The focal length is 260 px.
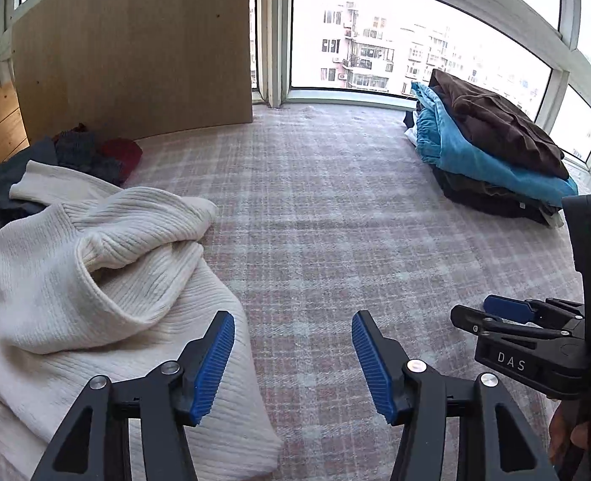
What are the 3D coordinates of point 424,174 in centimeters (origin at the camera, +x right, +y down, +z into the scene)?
(18.0, -9.3, 32.5)

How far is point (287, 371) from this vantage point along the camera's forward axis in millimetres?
161

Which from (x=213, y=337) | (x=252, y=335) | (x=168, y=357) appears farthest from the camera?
(x=252, y=335)

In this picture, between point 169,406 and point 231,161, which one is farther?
point 231,161

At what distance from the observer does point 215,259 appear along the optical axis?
219 millimetres

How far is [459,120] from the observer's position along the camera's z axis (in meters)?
0.253

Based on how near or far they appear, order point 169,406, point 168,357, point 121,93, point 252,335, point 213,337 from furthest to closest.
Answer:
point 121,93 → point 252,335 → point 168,357 → point 213,337 → point 169,406

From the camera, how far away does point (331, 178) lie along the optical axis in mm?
301

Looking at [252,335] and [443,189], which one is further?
[443,189]

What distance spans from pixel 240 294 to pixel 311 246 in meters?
0.077

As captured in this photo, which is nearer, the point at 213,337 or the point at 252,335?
the point at 213,337

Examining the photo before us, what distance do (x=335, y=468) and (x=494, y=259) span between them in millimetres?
261

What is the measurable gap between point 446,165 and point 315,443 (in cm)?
29.9

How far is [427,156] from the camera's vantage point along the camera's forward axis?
0.948 ft

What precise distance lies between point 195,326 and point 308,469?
0.122 m

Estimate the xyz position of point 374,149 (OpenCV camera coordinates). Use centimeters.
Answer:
(11.8, -13.6, 35.9)

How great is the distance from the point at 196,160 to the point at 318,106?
0.920ft

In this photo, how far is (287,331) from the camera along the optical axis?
0.181 meters

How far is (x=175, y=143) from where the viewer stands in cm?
35.8

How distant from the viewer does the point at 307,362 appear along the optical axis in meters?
0.166

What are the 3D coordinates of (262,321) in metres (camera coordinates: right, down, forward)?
(-0.025, 0.060, 0.185)

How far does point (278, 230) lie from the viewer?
0.244 meters

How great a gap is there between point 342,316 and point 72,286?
0.193m
